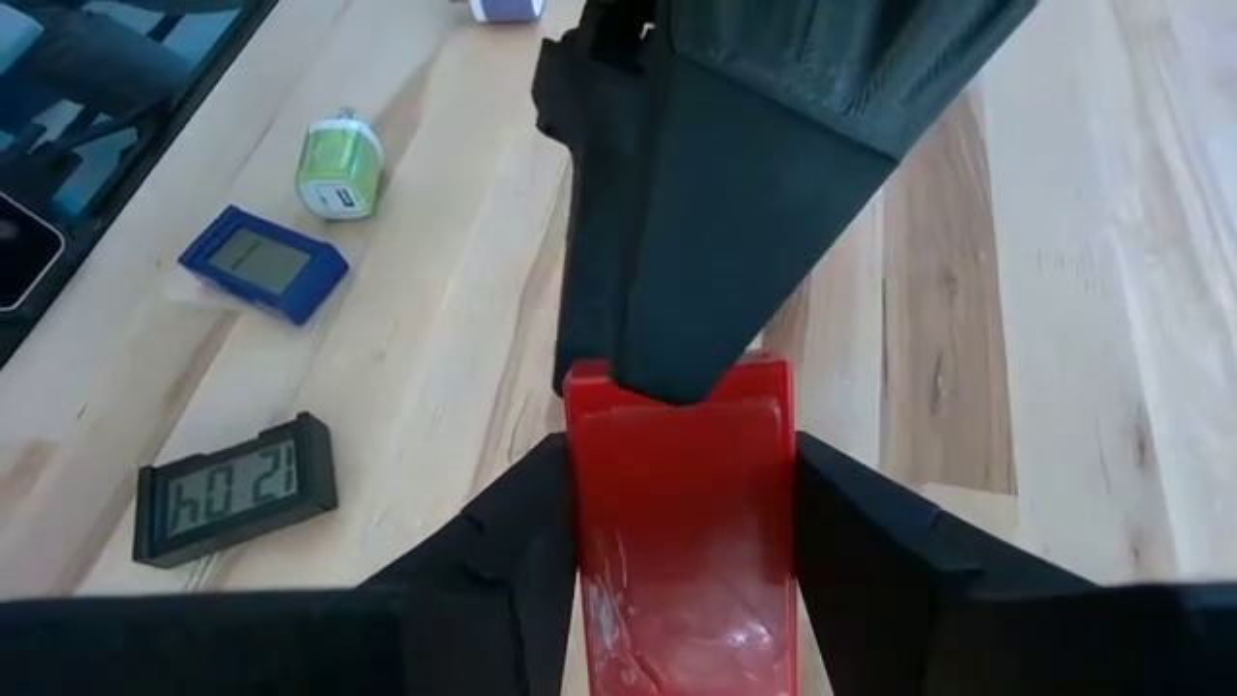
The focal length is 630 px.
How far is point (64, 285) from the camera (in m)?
0.288
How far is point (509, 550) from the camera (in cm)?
6.5
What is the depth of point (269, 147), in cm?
32.2
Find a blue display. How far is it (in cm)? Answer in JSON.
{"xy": [273, 267], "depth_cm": 26.5}
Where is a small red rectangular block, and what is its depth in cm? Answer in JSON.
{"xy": [685, 466], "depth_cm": 9.3}
